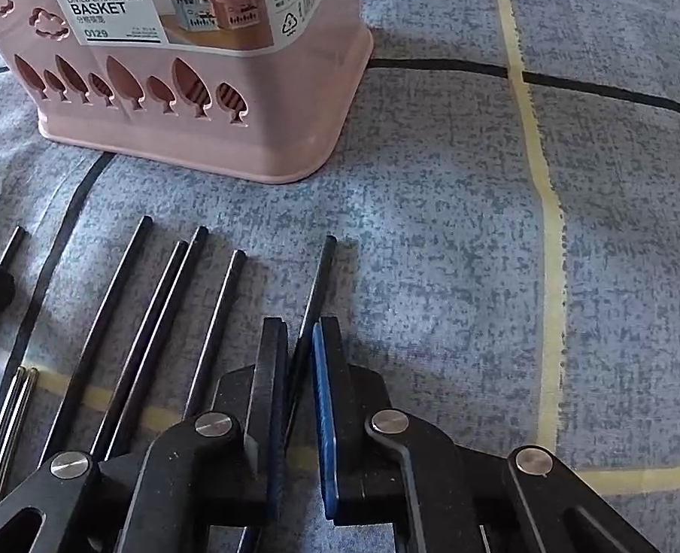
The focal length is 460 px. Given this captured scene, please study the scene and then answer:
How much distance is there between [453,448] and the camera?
0.236ft

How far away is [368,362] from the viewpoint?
12.5cm

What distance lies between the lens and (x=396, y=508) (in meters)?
0.067

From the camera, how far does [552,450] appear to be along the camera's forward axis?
11.0cm

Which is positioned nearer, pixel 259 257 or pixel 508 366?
pixel 508 366

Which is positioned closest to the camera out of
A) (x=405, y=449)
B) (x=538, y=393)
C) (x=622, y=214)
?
(x=405, y=449)

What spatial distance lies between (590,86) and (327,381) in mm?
167

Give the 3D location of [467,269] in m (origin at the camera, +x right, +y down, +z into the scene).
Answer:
(0.038, -0.001, 0.135)

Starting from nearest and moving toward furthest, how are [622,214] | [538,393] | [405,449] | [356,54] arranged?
1. [405,449]
2. [538,393]
3. [622,214]
4. [356,54]

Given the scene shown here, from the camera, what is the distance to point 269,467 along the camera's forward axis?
0.071m

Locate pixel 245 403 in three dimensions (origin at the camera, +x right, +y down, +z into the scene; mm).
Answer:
(-18, 25, 87)

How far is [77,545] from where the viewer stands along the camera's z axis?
0.165 ft

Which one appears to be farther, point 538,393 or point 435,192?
point 435,192

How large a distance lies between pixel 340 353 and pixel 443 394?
36mm

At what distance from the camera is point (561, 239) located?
13.6cm

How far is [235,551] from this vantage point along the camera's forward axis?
10.4cm

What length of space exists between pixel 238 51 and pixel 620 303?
13.4 centimetres

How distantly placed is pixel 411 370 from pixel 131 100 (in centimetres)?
12.9

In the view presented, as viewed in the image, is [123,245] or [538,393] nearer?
[538,393]

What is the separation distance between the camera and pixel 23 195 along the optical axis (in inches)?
6.21

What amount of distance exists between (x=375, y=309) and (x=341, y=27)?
0.321 ft

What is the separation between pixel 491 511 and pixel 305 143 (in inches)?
4.85

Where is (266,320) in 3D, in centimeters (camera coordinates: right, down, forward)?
(-2.0, 1.2, 12.6)
